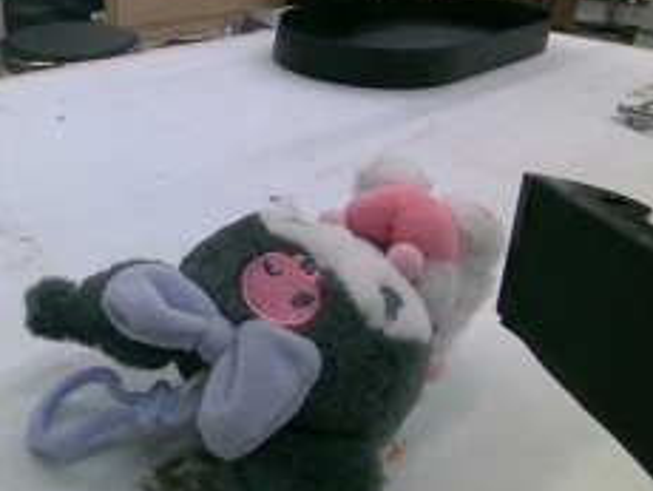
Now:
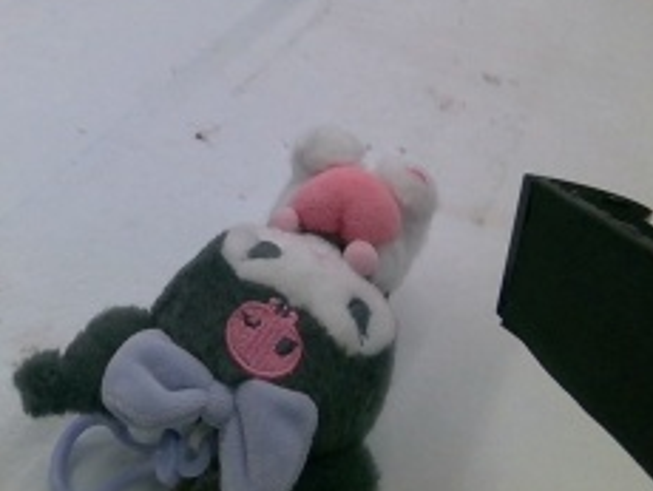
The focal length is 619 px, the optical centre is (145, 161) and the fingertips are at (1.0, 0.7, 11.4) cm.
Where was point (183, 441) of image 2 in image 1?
[173, 392]
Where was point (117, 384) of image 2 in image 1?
[121, 285]
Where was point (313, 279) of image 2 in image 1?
[346, 250]
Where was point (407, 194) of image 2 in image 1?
[469, 223]
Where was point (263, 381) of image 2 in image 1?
[269, 322]
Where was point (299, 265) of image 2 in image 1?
[335, 236]
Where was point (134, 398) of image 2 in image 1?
[133, 299]
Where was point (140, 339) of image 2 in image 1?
[156, 267]
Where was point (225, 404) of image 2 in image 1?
[225, 336]
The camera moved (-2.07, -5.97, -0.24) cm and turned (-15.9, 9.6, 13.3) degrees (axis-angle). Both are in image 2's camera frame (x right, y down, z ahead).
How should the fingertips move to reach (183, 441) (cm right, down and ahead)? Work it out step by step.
In image 1: (173, 392)
Lens distortion: small
Corrected for the turn = (173, 392) rotated by (15.9, -9.6, -13.3) degrees = (101, 212)
Shift in y = 212 - 441 = -229 px
Pixels from centre = 212 - 161 = 51 px
Depth = (focal length · move down - pixels from centre · move ahead) / shift = (619 · (-5.97) - 51 · (-0.24)) / (-229) = (-3695.43 - (-12.24)) / (-229) = -3683.19 / (-229) = 16.1 cm
Right of the camera = (x - centre x) · depth / focal length = (183 - 145) · 16.1 / 619 = 1.0 cm
Down from the camera = (y - centre y) · depth / focal length = (441 - 161) · 16.1 / 619 = 7.3 cm
From the fingertips = (right, down, depth) - fingertips = (1.0, 7.3, 16.1) - (1.0, 0.7, 11.4) = (0.0, 6.6, 4.7) cm
Would closing now pinch that exact spot? no
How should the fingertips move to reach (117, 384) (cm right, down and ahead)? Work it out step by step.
In image 1: (121, 285)
Lens distortion: small
Corrected for the turn = (121, 285) rotated by (15.9, -9.6, -13.3) degrees = (27, 128)
Shift in y = 128 - 384 = -256 px
Pixels from centre = 128 - 161 = -33 px
Depth = (focal length · move down - pixels from centre · move ahead) / shift = (619 · (-5.97) - (-33) · (-0.24)) / (-256) = (-3695.43 - 7.92) / (-256) = -3703.35 / (-256) = 14.5 cm
Right of the camera = (x - centre x) · depth / focal length = (117 - 145) · 14.5 / 619 = -0.7 cm
Down from the camera = (y - centre y) · depth / focal length = (384 - 161) · 14.5 / 619 = 5.2 cm
From the fingertips = (right, down, depth) - fingertips = (-0.7, 5.2, 14.5) - (1.0, 0.7, 11.4) = (-1.7, 4.5, 3.1) cm
Would closing now pinch that exact spot? no
